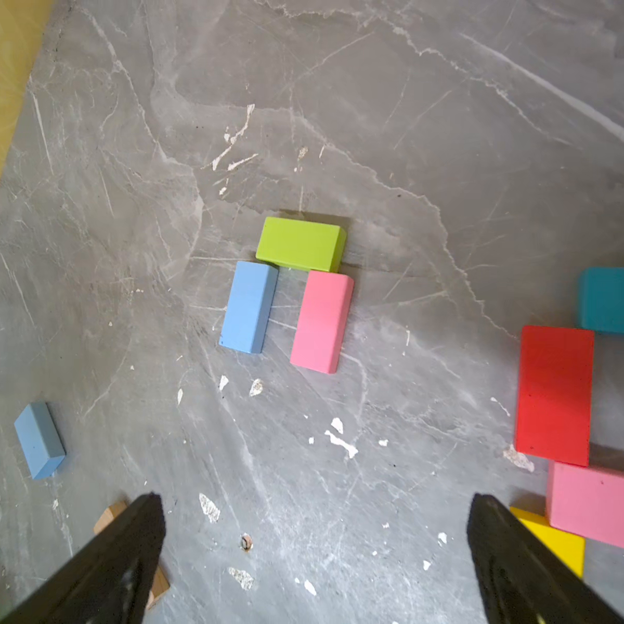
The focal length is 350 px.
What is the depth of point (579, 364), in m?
0.168
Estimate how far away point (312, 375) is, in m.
0.236
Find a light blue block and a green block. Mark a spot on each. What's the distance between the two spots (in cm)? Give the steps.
Light blue block: pixel (42, 447), depth ≈ 30.8 cm
Green block: pixel (302, 245), depth ≈ 23.8 cm
Gap in the image plane ≈ 27.6 cm
Depth gap = 30.8 - 23.8 = 7.0 cm
Total distance = √(gap in the image plane² + depth gap²) = √(27.6² + 7.0²) = 28.5 cm
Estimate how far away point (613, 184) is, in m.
0.185
